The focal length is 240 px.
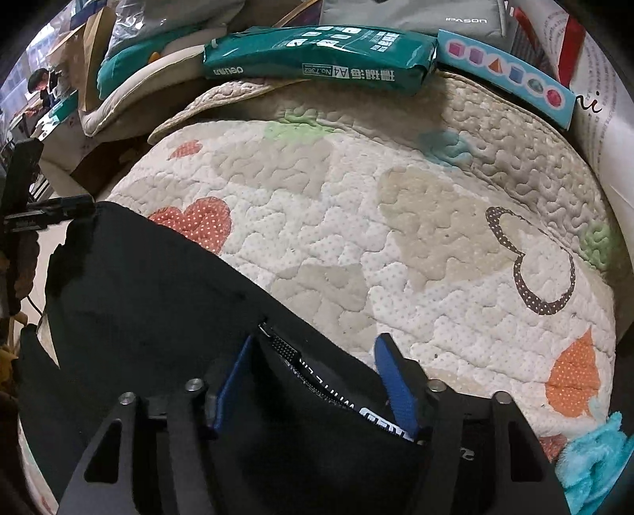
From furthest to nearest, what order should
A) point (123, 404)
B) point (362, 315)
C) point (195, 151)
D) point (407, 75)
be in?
point (195, 151) > point (407, 75) > point (362, 315) > point (123, 404)

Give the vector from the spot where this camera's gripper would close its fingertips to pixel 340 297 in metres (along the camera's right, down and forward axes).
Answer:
(0.014, -0.022, 0.009)

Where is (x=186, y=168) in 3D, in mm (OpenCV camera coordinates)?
(-126, -102, 201)

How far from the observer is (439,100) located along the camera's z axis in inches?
7.38

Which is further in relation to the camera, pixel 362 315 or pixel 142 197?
pixel 142 197

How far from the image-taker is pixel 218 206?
0.174m

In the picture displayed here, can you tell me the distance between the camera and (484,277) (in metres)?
0.137

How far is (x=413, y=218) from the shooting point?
163mm

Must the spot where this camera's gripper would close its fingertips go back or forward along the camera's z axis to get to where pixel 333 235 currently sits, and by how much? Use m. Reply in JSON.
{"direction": "forward", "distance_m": 0.029}

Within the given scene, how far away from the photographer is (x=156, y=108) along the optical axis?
277 millimetres

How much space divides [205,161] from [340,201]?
142 mm

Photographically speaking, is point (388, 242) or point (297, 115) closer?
point (388, 242)

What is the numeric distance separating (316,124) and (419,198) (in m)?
0.152

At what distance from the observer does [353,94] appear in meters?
0.217

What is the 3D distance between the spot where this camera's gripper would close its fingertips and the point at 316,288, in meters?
0.029

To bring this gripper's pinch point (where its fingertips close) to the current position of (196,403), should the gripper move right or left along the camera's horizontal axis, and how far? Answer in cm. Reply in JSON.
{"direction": "left", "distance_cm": 3.9}

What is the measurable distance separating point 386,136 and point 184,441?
0.284 meters

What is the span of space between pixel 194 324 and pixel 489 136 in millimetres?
315

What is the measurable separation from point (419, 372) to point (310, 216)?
12.2 cm

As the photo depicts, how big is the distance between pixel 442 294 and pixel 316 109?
0.799 feet

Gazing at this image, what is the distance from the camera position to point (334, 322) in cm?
12.9

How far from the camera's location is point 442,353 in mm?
117

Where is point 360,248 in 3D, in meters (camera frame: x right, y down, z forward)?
(0.030, -0.015, 0.153)

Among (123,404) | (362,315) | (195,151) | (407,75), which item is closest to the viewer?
(123,404)

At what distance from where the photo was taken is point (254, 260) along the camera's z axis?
0.150 metres

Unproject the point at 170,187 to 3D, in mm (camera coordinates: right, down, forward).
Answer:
(-132, -78, 189)

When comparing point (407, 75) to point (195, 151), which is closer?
point (407, 75)
